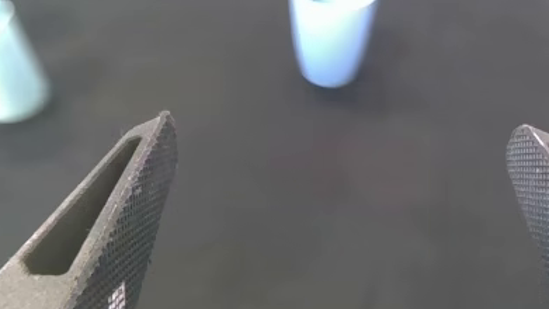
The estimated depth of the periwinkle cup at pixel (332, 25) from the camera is 417 millimetres.
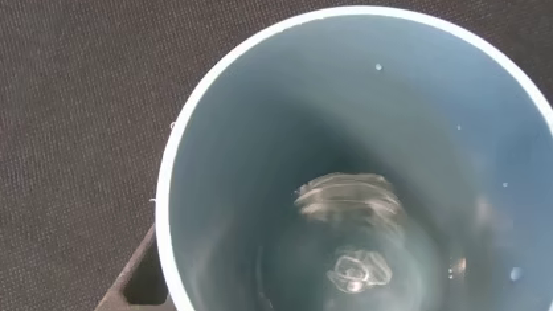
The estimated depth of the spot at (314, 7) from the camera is 198 millimetres.
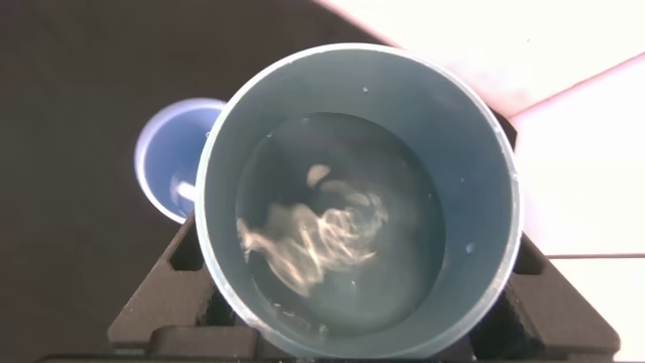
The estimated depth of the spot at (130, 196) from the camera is 271 millimetres.
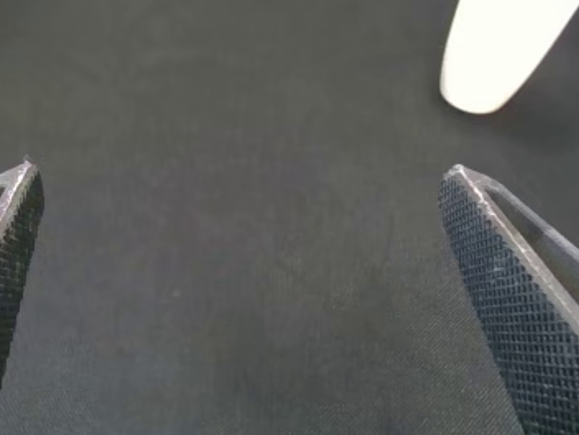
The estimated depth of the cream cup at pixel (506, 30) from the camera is 409 millimetres.
